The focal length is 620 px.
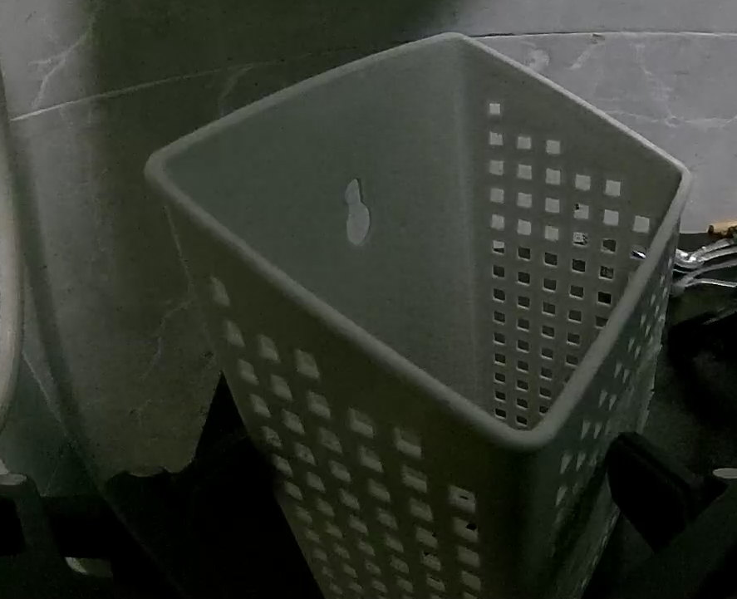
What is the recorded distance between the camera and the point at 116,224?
42.5 cm

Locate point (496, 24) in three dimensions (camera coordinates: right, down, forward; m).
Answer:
(0.077, -0.171, 0.351)

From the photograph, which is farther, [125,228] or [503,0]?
[125,228]

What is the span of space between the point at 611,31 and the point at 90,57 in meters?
0.34

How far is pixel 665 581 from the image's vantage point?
2.58 inches

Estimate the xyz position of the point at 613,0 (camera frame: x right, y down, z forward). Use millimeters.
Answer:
(153, -192, 339)

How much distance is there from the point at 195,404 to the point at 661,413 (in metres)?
0.38

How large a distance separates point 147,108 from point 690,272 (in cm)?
36.3

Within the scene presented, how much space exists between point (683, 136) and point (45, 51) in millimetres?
448

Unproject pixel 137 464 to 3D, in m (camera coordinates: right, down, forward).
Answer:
(-0.225, 0.158, 0.553)

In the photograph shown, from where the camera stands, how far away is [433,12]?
348 millimetres

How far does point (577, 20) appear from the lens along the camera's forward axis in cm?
34.7

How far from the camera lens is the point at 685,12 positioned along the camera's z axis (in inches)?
13.30

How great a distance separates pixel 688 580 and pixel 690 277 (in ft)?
1.03

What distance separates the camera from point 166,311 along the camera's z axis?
1.513 feet

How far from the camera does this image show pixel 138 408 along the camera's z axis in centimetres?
51.4

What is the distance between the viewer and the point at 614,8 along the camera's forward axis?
341mm

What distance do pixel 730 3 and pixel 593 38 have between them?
0.11m

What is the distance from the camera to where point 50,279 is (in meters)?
0.45
